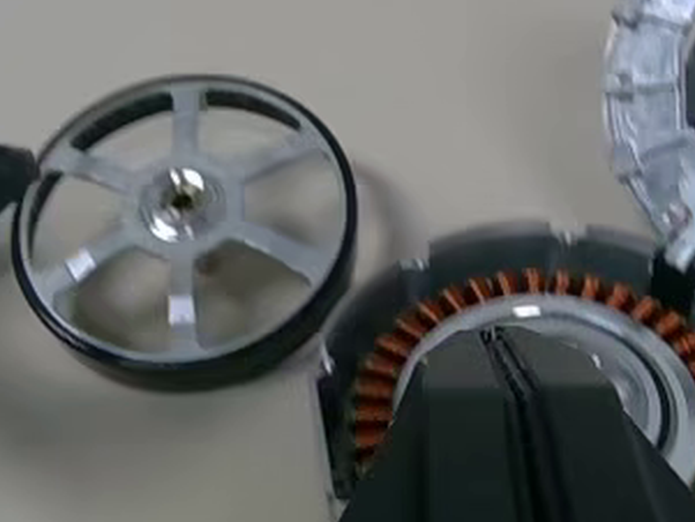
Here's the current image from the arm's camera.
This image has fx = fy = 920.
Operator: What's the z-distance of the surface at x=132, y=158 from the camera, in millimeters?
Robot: Around 239 millimeters.
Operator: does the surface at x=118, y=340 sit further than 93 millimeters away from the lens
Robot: Yes.
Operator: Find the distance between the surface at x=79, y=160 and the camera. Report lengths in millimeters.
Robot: Around 222 millimeters.
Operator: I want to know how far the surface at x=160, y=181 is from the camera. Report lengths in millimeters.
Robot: Around 217 millimeters.
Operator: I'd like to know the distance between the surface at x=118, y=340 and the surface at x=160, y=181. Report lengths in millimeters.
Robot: Around 39 millimeters.
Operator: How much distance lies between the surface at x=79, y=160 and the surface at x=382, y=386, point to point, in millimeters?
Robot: Around 96 millimeters.
